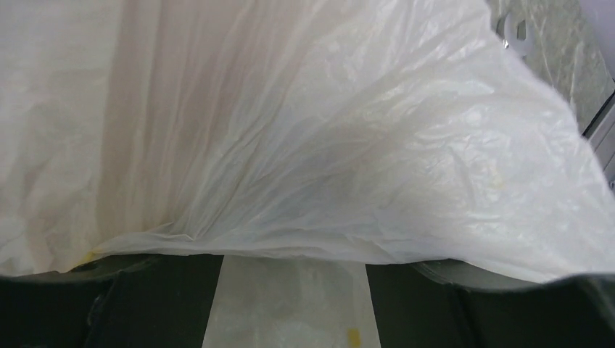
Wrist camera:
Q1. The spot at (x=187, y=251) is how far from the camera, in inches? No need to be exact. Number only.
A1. 4

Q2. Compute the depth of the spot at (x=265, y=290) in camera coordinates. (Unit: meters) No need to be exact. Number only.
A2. 0.20

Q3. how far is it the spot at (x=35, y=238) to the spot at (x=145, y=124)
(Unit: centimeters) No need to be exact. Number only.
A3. 8

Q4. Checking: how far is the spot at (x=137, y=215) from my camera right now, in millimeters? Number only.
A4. 167

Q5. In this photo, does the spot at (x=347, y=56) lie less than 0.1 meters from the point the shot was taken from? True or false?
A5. false

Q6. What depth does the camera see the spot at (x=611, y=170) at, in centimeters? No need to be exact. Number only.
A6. 39

